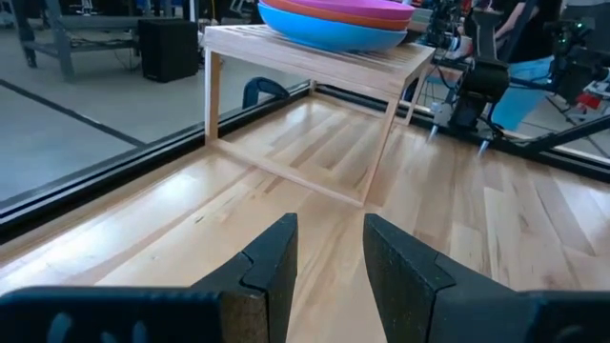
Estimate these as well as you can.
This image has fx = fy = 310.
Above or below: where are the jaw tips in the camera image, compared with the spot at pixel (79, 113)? below
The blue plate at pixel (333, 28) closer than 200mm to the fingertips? no
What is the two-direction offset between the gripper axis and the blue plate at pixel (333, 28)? right 16mm, then up 90mm
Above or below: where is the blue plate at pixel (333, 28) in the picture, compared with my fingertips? above
